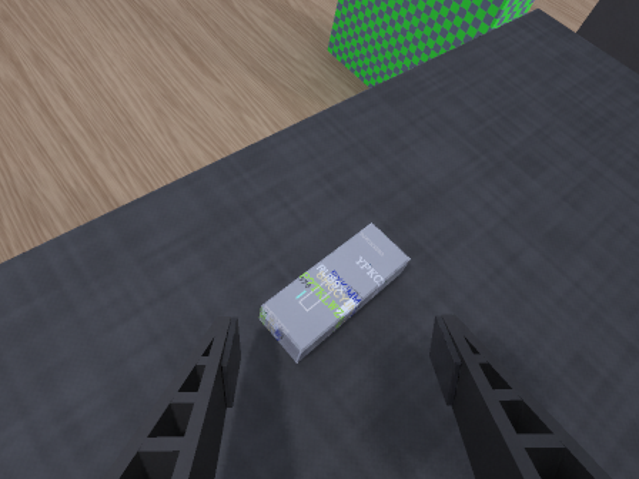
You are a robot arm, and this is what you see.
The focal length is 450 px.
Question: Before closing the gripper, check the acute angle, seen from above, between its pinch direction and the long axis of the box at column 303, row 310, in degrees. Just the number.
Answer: 42

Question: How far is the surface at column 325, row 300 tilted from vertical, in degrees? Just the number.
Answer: 90

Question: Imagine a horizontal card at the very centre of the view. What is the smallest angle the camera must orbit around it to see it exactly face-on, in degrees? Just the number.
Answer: 32

